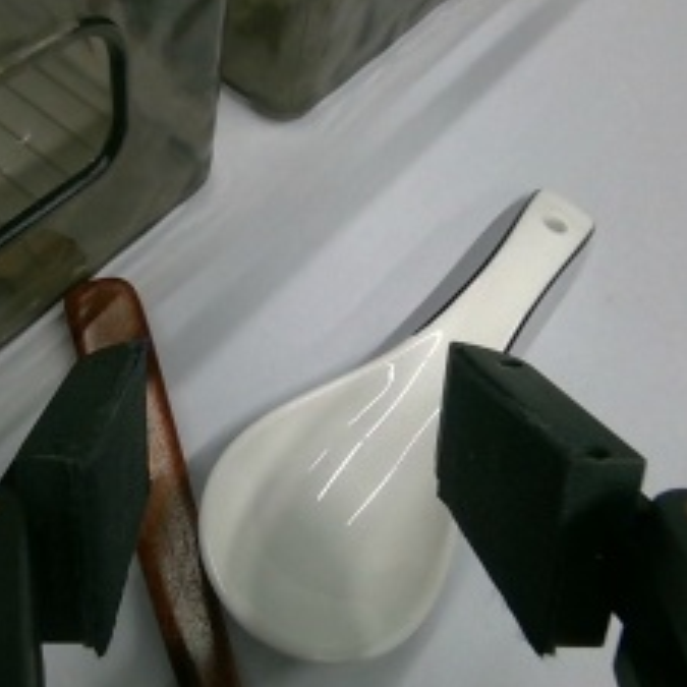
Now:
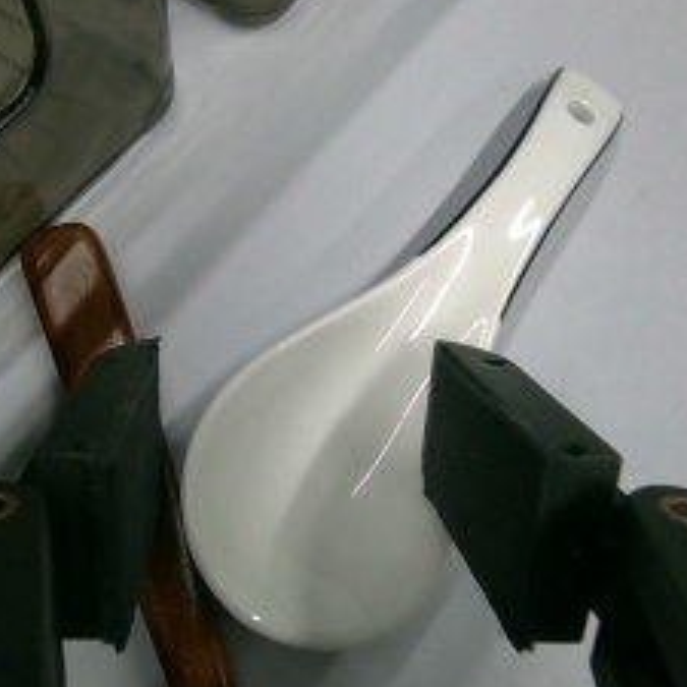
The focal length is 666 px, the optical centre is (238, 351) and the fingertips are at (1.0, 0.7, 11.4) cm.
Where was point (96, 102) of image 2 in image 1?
[146, 177]
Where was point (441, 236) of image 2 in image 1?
[433, 319]
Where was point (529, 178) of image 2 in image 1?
[510, 274]
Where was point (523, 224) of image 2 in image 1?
[506, 316]
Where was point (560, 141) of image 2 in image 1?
[536, 246]
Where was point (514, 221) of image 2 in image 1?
[498, 307]
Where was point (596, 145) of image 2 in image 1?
[570, 249]
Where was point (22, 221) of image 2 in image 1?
[68, 273]
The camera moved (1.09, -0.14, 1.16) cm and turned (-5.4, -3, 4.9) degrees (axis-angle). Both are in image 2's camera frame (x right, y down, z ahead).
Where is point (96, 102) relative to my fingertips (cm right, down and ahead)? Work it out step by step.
Same point in image 1: (146, 177)
Lens distortion: small
Corrected for the turn = (146, 177) rotated by (5.4, 3, -4.9) degrees = (162, 117)
Shift in x = 162 − 96 = 66 px
Pixels from centre = 162 − 238 = -76 px
Depth = (focal length × move right − pixels from centre × move ahead) / shift = (666 × 1.09 − (-76) × 1.16) / 66 = (725.94 − (-88.16)) / 66 = 814.1 / 66 = 12.3 cm
Right of the camera = (x − centre x) × depth / focal length = (96 − 238) × 12.3 / 666 = -2.6 cm
Down from the camera = (y − centre y) × depth / focal length = (102 − 351) × 12.3 / 666 = -4.6 cm
From the fingertips = (right, down, depth) − fingertips = (-2.6, -4.6, 12.3) − (1.0, 0.7, 11.4) = (-3.6, -5.3, 0.9) cm
If I closed now, would that point be between the fingertips? no
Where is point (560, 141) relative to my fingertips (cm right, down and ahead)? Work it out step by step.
Same point in image 1: (536, 246)
Lens distortion: small, but the parallax is too slight for a reliable depth
Depth ≈ 13.5 cm
Right of the camera = (x − centre x) × depth / focal length = (560 − 238) × 13.5 / 666 = 6.5 cm
Down from the camera = (y − centre y) × depth / focal length = (141 − 351) × 13.5 / 666 = -4.3 cm
From the fingertips = (right, down, depth) − fingertips = (6.5, -4.3, 13.5) − (1.0, 0.7, 11.4) = (5.5, -5.0, 2.1) cm
If I closed now, would that point be between the fingertips? no
